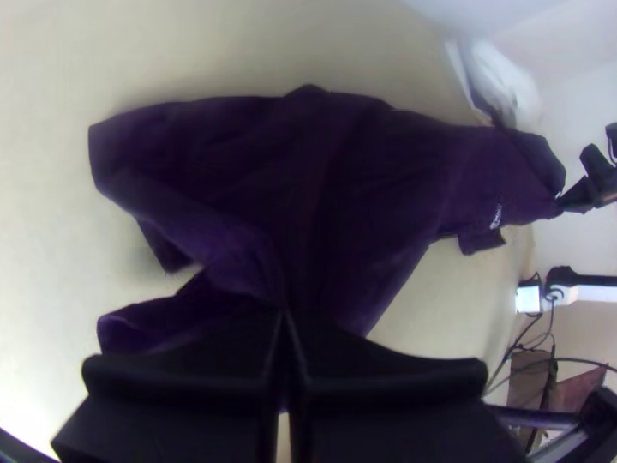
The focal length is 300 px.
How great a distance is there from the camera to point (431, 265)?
32.3cm

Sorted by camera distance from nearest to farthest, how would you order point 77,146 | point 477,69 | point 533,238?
point 77,146 < point 477,69 < point 533,238

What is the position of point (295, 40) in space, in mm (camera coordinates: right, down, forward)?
(-10, -199, 263)

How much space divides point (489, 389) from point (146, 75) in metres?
0.648

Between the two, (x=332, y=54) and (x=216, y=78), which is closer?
(x=216, y=78)

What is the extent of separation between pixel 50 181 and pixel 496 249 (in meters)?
0.611

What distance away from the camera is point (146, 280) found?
0.512 feet

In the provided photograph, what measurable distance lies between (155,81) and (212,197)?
0.336ft

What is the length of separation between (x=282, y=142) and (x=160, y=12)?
0.169 m

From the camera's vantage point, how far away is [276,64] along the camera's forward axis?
242mm

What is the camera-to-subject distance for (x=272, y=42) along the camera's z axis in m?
0.245

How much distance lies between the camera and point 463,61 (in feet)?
1.714

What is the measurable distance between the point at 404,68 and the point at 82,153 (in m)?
0.425

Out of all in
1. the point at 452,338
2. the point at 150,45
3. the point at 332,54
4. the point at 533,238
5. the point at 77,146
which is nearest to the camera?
the point at 77,146

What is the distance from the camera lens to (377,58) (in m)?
0.344

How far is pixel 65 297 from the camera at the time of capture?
12.5cm

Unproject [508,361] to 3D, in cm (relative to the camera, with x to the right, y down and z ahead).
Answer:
(42.8, 26.6, 47.2)

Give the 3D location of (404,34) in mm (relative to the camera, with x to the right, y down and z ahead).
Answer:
(181, -351, 425)

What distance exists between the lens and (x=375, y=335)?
0.254m

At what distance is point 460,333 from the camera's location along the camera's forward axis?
35.0 cm

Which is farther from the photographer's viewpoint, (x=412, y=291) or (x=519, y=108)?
(x=519, y=108)

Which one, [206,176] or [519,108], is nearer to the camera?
[206,176]

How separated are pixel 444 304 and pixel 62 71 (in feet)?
1.461
